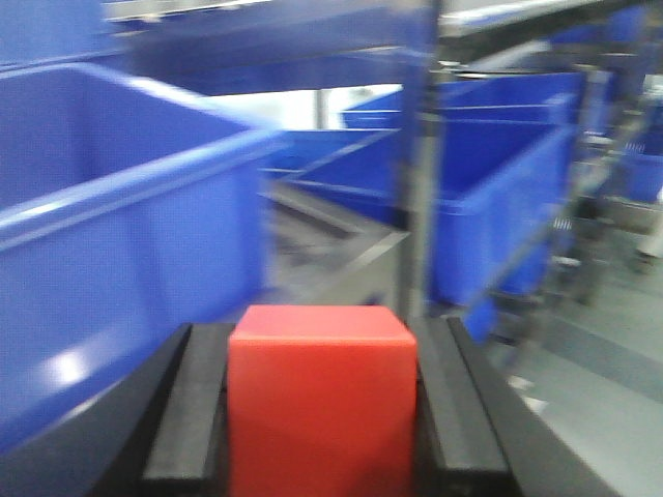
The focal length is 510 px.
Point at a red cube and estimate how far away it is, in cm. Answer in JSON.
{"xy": [324, 414], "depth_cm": 9.5}
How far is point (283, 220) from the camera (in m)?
0.68
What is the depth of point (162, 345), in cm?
10.4
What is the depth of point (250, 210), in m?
0.42
